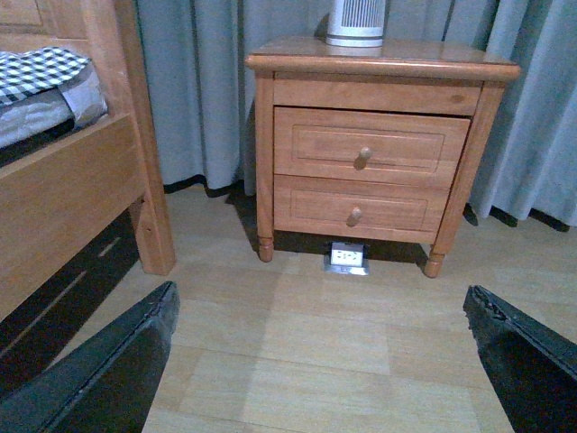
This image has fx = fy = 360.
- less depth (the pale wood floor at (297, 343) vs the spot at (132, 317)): spot at (132, 317)
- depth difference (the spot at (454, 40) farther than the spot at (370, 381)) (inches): 8
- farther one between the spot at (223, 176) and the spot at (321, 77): spot at (223, 176)
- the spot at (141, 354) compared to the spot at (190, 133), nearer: spot at (141, 354)
